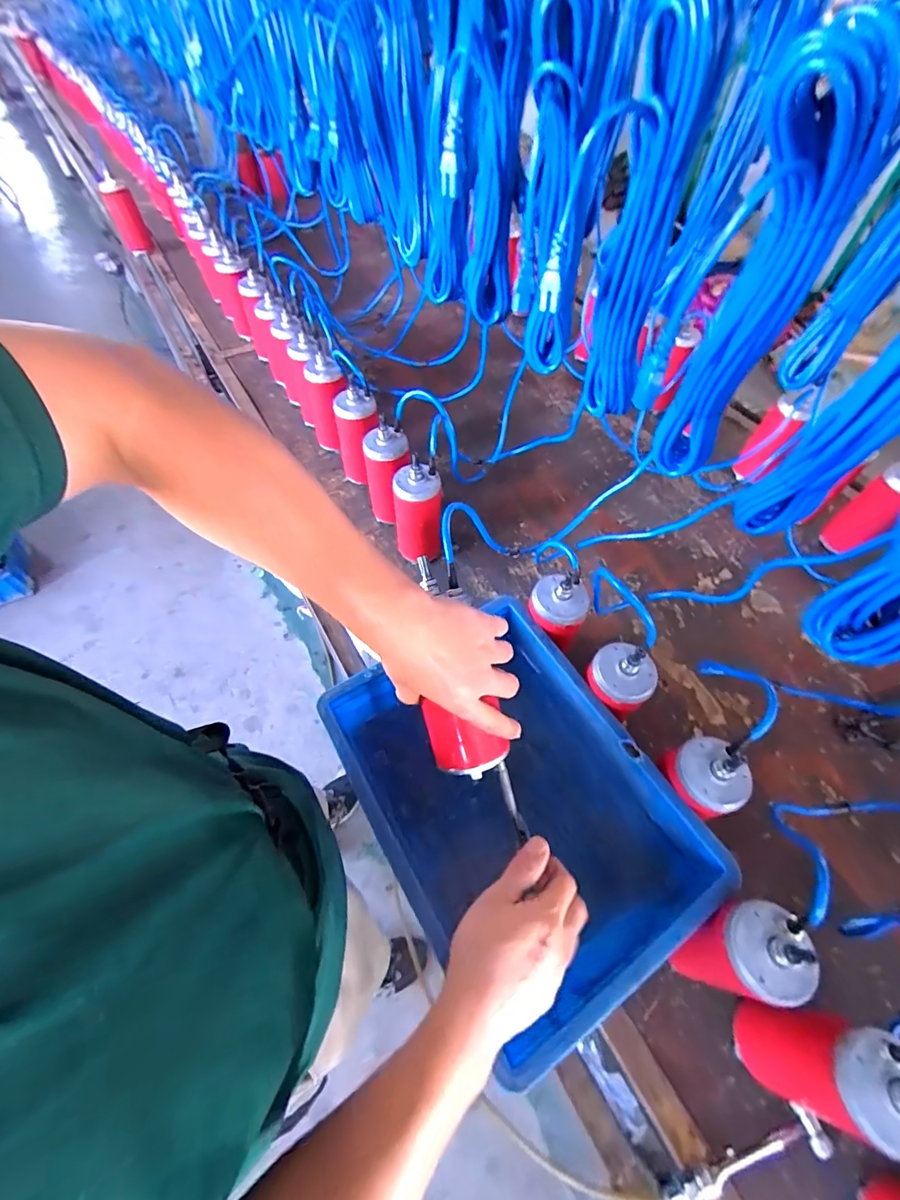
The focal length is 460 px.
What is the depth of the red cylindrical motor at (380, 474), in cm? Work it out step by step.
Edges: (381, 424), (394, 523)
Physical size ≈ 17.8 cm
Size in pixels = sqrt((394 - 381)^2 + (523 - 424)^2) = 100 px
Distance from the camera = focal length * physical size / size in pixels = 460 * 17.8 / 100 = 81.9 cm
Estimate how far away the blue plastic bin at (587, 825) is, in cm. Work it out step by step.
Edges: (358, 673), (566, 1057)
Physical size ≈ 53.7 cm
Size in pixels = sqrt((566 - 358)^2 + (1057 - 673)^2) = 437 px
Distance from the camera = focal length * physical size / size in pixels = 460 * 53.7 / 437 = 56.5 cm
